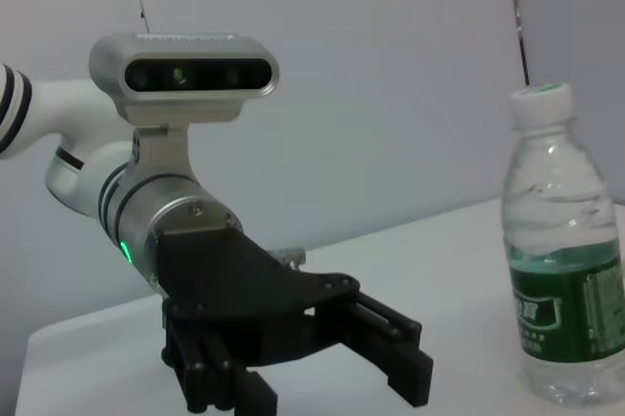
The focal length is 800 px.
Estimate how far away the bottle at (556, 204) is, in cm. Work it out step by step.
Real span: about 18.1 cm
Edge pixels: (542, 86), (582, 404)
Apparent span = sqrt((582 - 542)^2 + (404 - 86)^2) = 321 px
Depth = focal length * real span / apparent span = 800 * 18.1 / 321 = 45.1 cm
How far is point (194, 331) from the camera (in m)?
0.38
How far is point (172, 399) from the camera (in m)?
0.59
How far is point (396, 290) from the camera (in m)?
0.71
